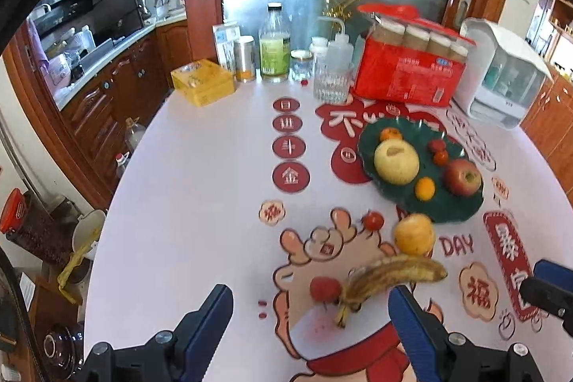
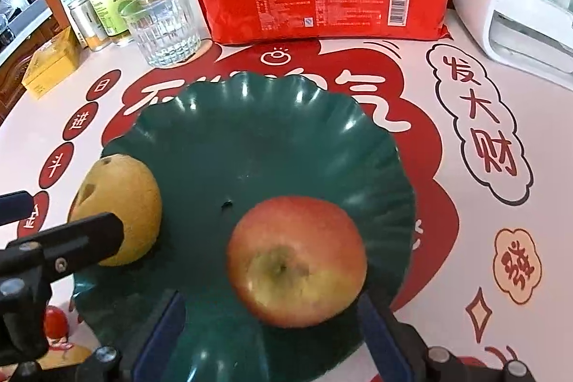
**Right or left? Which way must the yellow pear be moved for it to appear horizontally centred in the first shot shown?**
left

